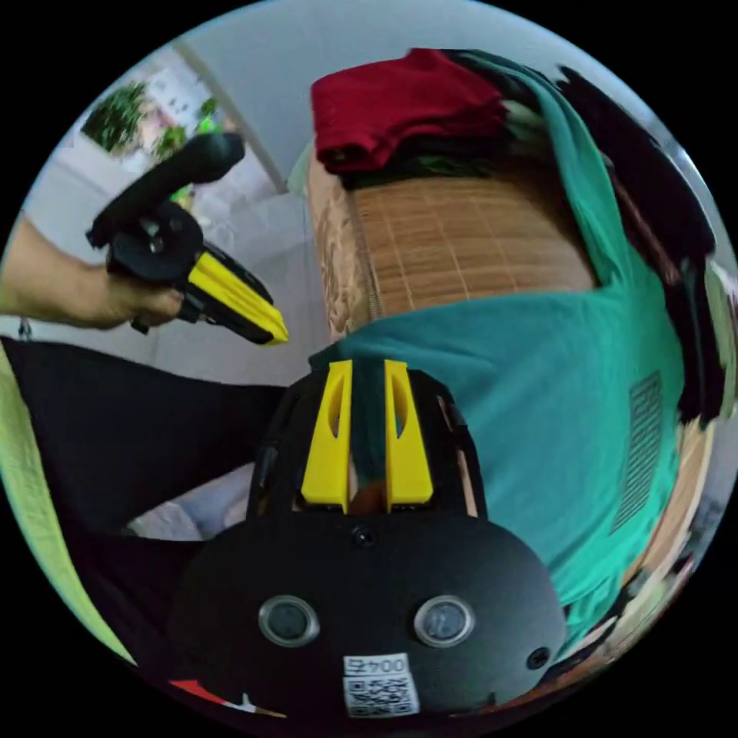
### From the camera, how far is the surface at [418, 493]? Use a full sentence.
In camera coordinates, the surface at [418, 493] has a depth of 6.0 centimeters.

### is the surface at [290, 475] behind the surface at [397, 241] depth-wise
Return a boolean.
False

### Seen from the camera, which is farther off, the surface at [446, 234] or the surface at [291, 489]? Use a full sentence.
Of the pair the surface at [446, 234] and the surface at [291, 489], the one farther out is the surface at [446, 234].

### does the surface at [395, 348] sit further than 50 centimeters away from the lens
Return a boolean.
False

### Distance of the surface at [393, 258] from the lens? Use a full sentence.
By my estimate, the surface at [393, 258] is 24.3 centimeters from the camera.

### how far the surface at [290, 475] from the surface at [395, 348]
Use a full sentence.
The vector from the surface at [290, 475] to the surface at [395, 348] has a length of 19.0 centimeters.

